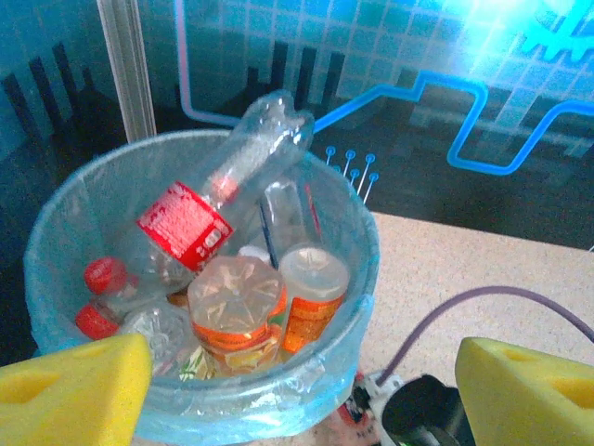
(1) Express the location of the bottle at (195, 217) relative to the camera as a 3D vector in centimetres, with the axes being x right, y up, z backward.
Solution: -7.5, 0.3, -26.7
